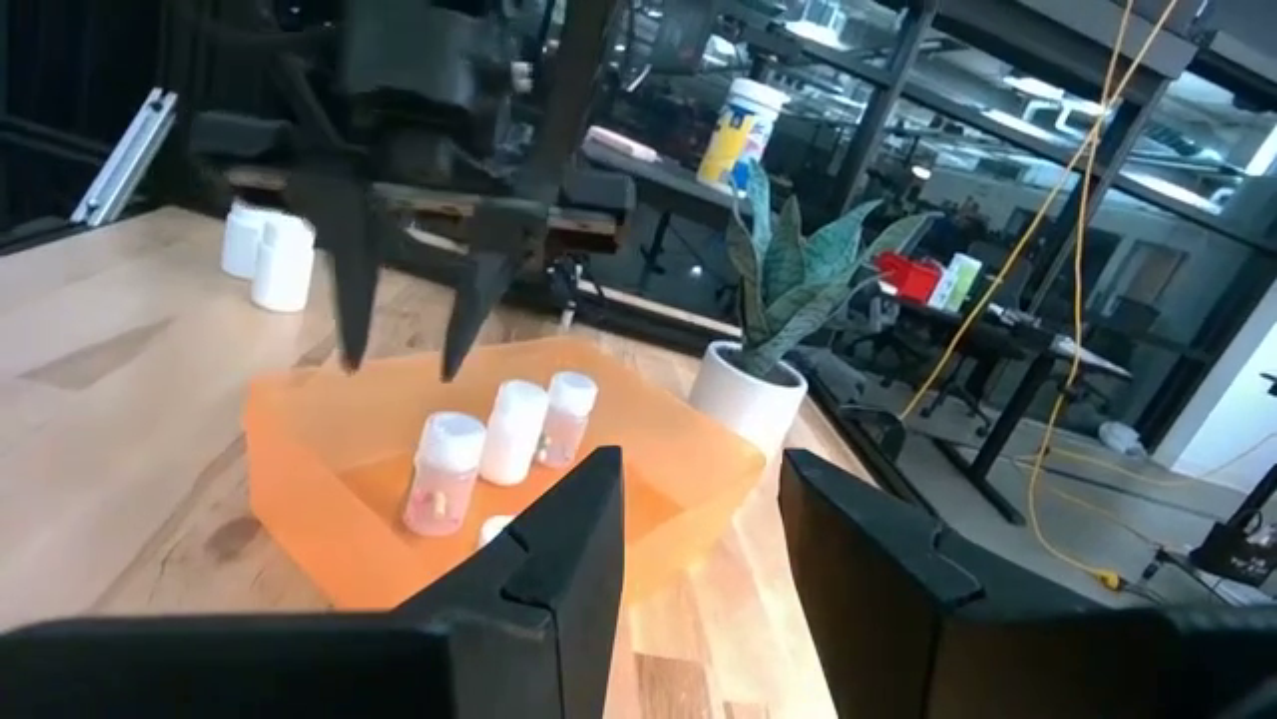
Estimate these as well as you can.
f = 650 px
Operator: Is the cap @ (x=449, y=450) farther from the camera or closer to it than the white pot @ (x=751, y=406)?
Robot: Closer.
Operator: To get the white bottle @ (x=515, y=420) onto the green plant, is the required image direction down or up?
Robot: Up.
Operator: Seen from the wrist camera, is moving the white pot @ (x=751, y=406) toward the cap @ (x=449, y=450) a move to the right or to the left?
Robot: Left.
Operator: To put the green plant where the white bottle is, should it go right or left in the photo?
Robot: Left.
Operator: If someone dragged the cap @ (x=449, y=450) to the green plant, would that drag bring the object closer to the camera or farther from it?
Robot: Farther.
